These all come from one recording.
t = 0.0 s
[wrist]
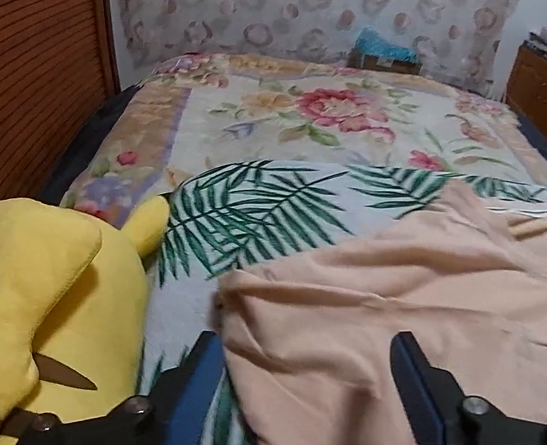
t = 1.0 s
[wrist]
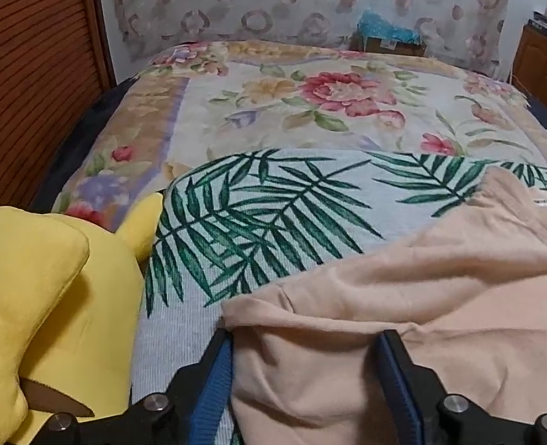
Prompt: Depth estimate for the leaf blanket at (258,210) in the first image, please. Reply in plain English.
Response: Maybe 0.209 metres.

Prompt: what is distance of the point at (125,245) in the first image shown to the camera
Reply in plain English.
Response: Around 0.377 metres.

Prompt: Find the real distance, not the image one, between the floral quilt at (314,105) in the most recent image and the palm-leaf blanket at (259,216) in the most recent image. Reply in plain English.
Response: About 0.686 metres.

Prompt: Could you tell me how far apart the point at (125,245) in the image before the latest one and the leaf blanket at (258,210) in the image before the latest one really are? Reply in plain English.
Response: Best guess: 0.239 metres.

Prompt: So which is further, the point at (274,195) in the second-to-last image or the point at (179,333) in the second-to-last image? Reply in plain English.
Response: I think the point at (274,195) in the second-to-last image.

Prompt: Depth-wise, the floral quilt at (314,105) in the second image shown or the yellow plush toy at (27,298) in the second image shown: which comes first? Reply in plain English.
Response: I'd say the yellow plush toy.

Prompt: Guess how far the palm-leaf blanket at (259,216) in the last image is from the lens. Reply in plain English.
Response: 0.167 metres or so.

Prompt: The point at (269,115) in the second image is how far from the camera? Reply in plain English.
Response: The camera is 0.739 metres from the point at (269,115) in the second image.

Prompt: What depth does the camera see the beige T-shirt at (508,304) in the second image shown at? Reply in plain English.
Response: About 0.126 metres.

